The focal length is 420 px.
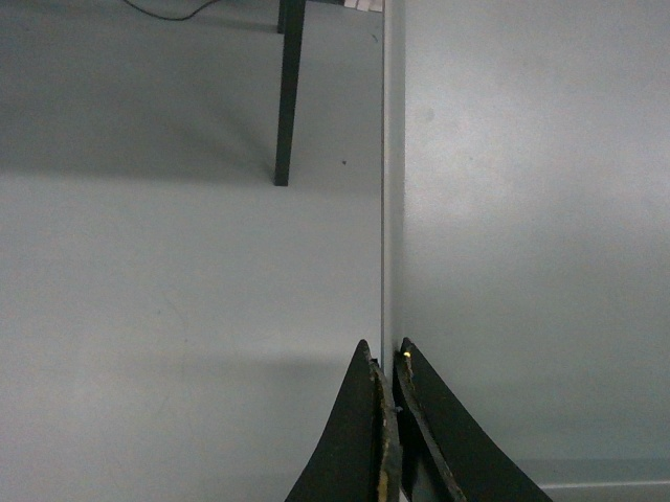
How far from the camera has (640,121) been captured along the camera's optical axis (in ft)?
0.43

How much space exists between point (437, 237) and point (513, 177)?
1.07 inches

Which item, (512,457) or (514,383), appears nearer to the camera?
(512,457)

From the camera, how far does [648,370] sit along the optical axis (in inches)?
4.80

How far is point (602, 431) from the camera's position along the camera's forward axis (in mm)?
114

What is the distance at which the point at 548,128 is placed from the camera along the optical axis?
4.62 inches

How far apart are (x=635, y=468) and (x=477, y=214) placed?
80 millimetres

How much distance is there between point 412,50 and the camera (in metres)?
0.12

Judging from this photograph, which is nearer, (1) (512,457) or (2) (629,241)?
(1) (512,457)

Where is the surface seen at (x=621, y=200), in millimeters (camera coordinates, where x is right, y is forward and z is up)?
(83, 126, 18)

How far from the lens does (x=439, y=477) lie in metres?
0.07

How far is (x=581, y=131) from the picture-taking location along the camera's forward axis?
0.400 ft

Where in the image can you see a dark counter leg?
[288, 94]

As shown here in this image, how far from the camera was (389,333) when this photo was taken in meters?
0.10

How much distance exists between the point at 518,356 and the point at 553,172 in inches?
2.07

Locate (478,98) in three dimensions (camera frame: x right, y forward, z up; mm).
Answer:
(36, 113, 44)

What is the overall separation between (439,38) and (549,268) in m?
0.07
